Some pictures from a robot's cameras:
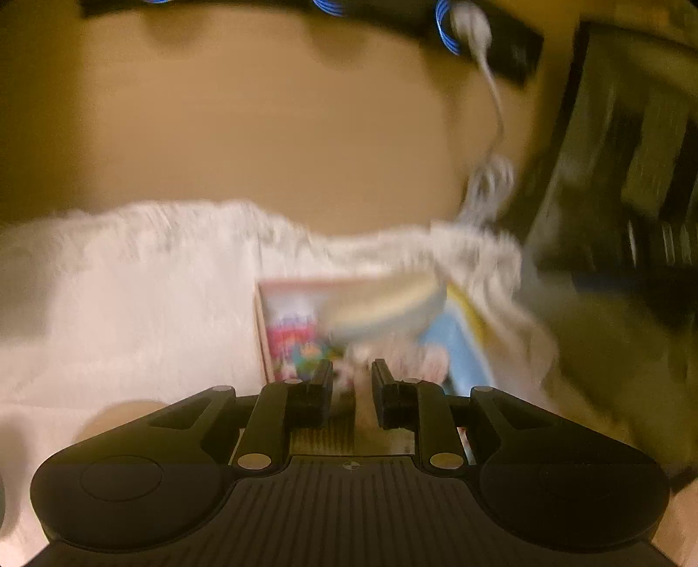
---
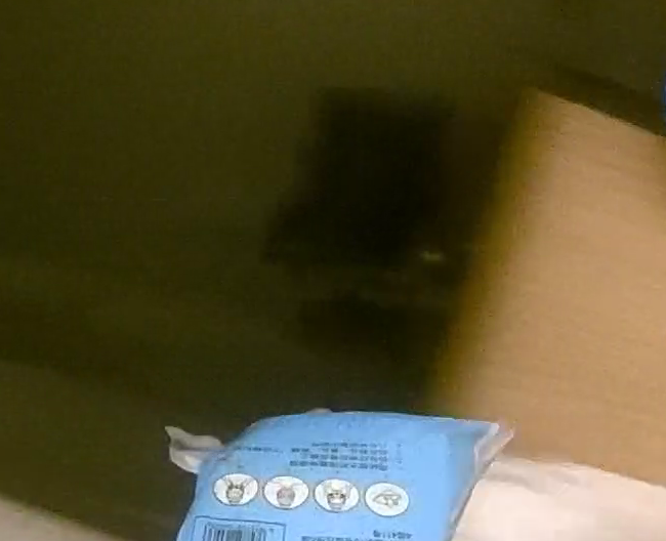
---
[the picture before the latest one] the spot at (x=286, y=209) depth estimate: 32.8 centimetres
